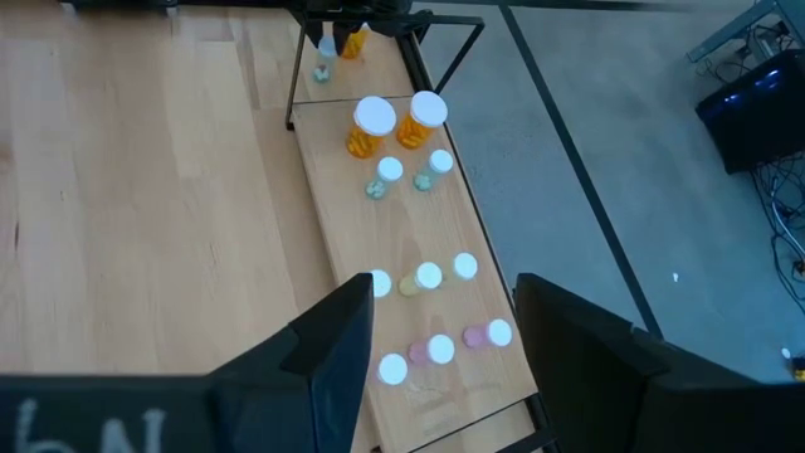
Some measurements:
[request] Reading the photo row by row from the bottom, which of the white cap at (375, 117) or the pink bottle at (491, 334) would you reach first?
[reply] the pink bottle
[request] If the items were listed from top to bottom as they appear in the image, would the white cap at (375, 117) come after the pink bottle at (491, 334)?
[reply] no
